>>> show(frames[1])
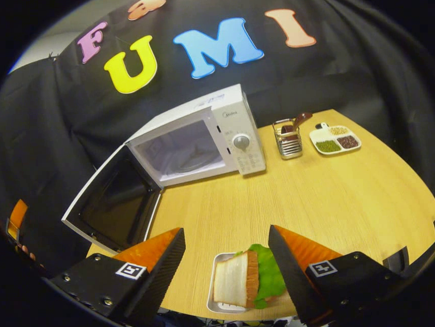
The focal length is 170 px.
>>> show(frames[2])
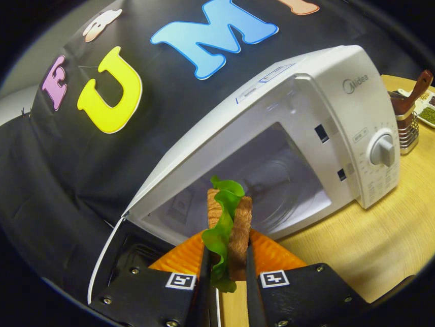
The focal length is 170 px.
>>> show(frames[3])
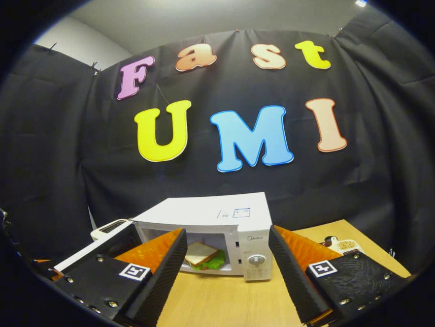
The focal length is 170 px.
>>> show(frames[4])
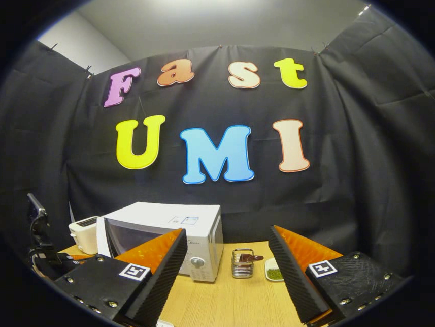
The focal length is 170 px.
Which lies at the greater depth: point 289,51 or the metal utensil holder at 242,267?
point 289,51
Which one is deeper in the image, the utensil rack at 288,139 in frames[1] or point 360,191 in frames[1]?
utensil rack at 288,139 in frames[1]
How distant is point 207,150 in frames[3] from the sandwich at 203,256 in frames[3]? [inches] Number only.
19.4
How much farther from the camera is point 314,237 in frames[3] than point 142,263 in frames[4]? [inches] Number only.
17.7
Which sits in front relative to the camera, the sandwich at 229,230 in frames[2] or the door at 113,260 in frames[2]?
sandwich
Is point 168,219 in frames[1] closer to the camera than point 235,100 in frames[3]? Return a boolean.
True
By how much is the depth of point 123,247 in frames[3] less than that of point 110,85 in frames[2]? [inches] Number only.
4.3
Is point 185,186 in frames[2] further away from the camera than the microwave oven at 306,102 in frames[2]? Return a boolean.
True
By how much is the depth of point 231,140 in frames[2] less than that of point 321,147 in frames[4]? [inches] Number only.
23.7
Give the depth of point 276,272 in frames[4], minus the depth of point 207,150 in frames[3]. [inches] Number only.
-12.6
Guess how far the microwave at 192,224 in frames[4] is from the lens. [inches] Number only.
18.0
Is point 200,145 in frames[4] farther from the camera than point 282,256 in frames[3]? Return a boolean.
True
